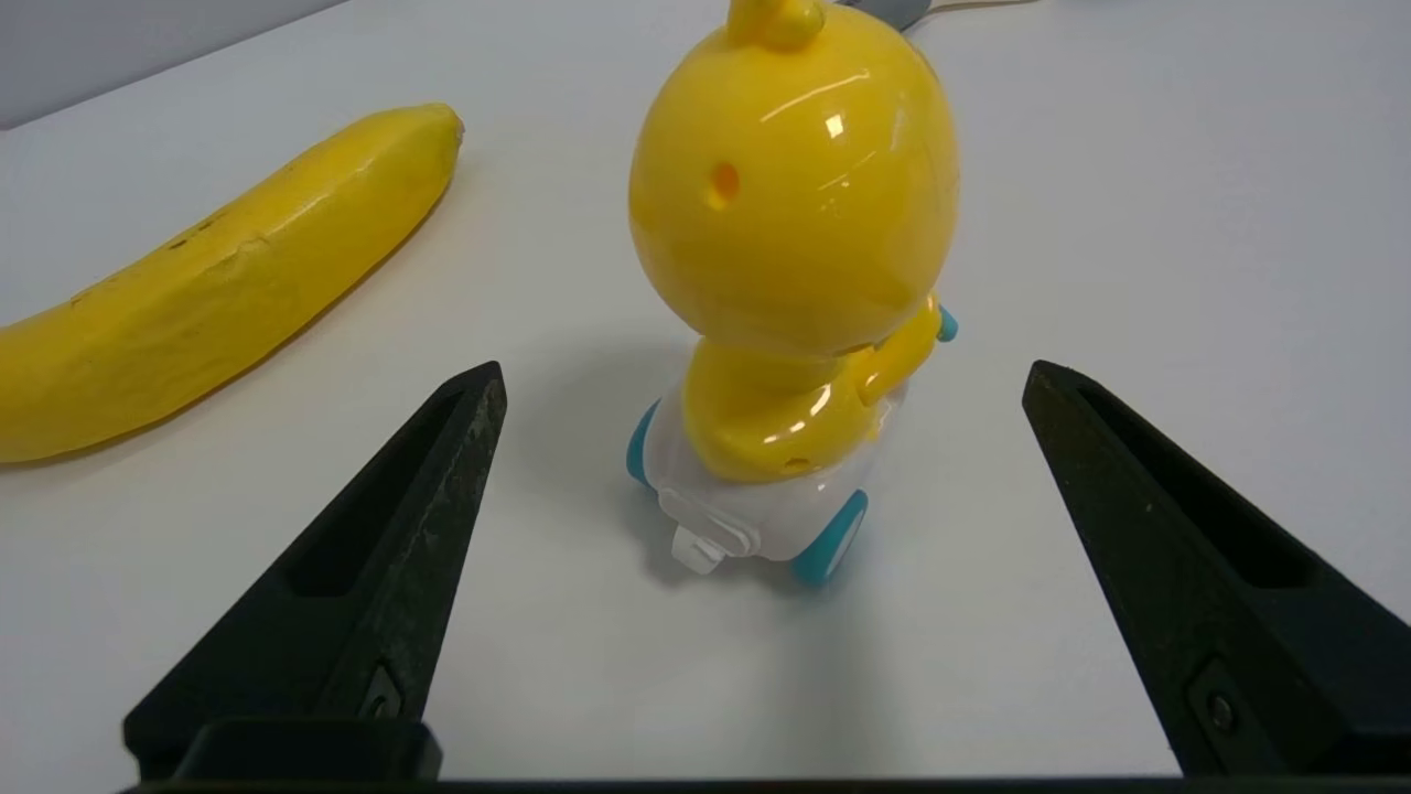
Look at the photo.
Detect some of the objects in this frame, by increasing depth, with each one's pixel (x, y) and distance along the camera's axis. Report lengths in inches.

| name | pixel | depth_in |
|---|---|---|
| yellow toy figure | [794, 179] | 3.7 |
| yellow banana | [133, 349] | 7.7 |

